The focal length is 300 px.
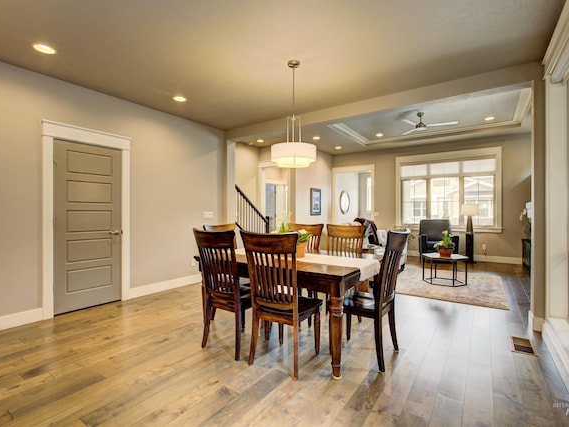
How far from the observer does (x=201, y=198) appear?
514 cm

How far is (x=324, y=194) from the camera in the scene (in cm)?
847

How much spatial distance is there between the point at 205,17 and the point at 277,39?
2.07 ft

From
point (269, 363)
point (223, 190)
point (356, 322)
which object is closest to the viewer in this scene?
point (269, 363)

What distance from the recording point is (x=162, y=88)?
145 inches

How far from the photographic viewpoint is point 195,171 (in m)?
5.02

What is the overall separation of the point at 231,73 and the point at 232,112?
1.27 meters

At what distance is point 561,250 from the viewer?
280 cm

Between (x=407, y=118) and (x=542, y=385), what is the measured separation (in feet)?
15.3

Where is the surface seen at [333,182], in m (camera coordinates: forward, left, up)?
(8.73, -1.41, 0.90)

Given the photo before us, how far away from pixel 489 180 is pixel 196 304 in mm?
6976

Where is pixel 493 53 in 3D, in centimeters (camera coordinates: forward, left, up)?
(289, -199, 152)

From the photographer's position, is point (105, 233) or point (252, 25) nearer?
point (252, 25)

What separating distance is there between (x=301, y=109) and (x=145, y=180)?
2483 millimetres

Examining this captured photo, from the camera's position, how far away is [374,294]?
2.38m

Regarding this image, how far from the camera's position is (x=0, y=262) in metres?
3.03

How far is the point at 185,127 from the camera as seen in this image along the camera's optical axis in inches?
192

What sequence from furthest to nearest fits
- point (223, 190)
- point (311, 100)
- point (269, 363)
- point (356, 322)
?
point (223, 190) > point (311, 100) > point (356, 322) > point (269, 363)

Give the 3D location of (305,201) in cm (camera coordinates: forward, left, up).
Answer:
(770, -53, 31)

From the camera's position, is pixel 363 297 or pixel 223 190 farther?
pixel 223 190

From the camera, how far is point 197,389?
2.01 meters

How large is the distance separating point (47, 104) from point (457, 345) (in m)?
4.88

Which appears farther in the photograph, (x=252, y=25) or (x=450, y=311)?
(x=450, y=311)
